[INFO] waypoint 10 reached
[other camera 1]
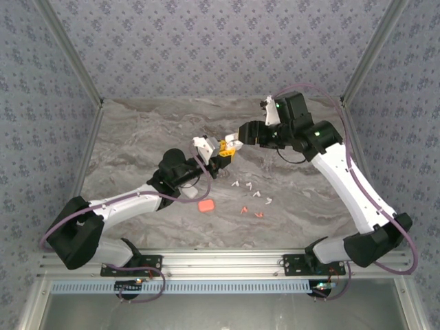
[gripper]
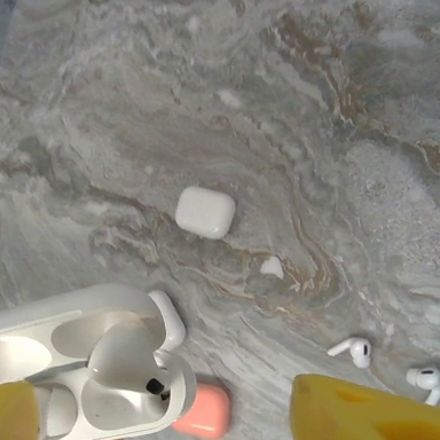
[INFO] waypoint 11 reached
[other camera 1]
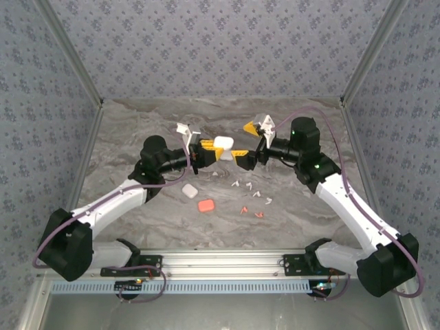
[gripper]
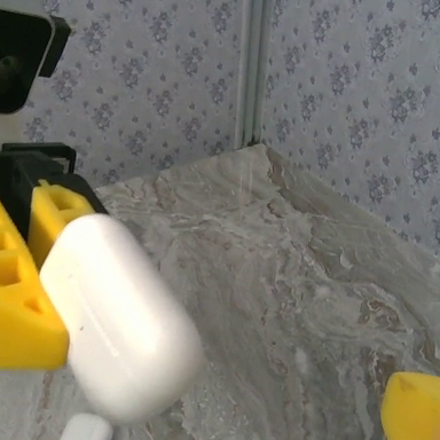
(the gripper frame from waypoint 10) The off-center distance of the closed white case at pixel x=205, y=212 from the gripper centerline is 4.5 centimetres to the right.
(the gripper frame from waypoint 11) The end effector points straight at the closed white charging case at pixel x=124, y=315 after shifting 1.0 centimetres to the left and 0.1 centimetres up.
